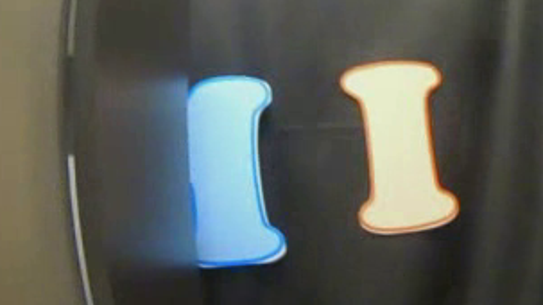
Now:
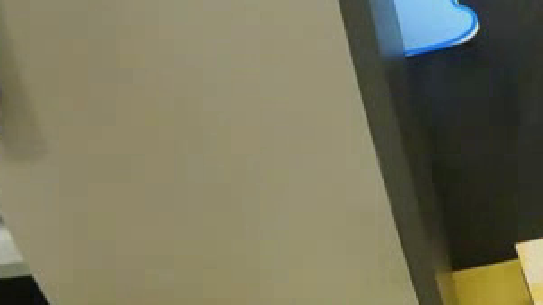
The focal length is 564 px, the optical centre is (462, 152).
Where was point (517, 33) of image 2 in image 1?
[324, 256]
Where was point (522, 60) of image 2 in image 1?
[326, 282]
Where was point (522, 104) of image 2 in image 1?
out of view
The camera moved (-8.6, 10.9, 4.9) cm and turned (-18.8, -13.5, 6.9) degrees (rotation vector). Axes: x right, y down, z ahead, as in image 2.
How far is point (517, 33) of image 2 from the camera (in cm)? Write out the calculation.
Same point in image 1: (324, 256)
Lens distortion: too large to triangulate
Depth ≈ 81.7 cm
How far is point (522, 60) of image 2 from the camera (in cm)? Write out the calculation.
Same point in image 1: (326, 282)
Lens distortion: too large to triangulate
Depth ≈ 82.8 cm
